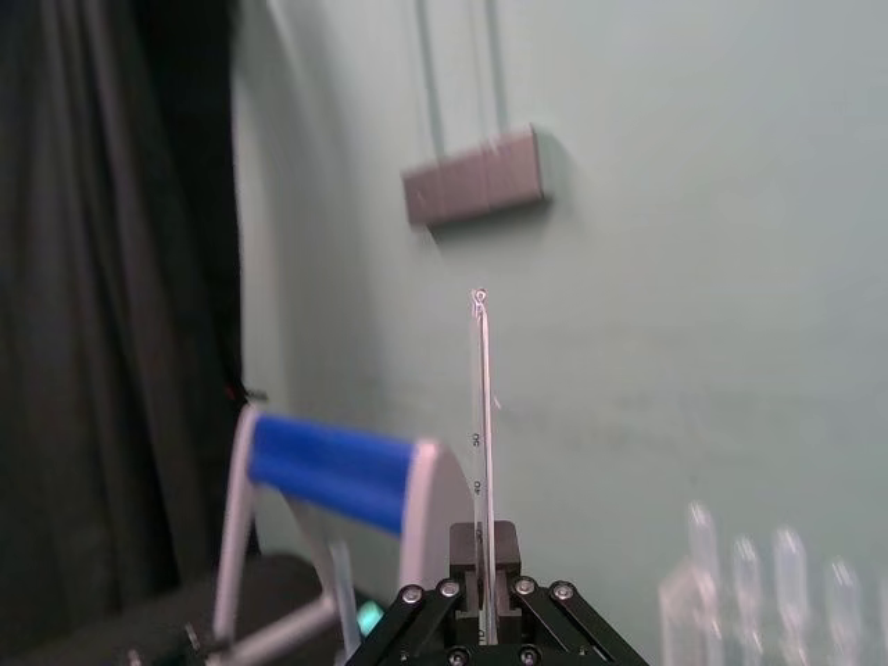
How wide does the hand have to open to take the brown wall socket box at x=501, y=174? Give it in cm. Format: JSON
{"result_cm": 9.2}
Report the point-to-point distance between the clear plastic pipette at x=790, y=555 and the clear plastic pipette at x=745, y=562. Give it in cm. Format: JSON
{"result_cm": 2.6}
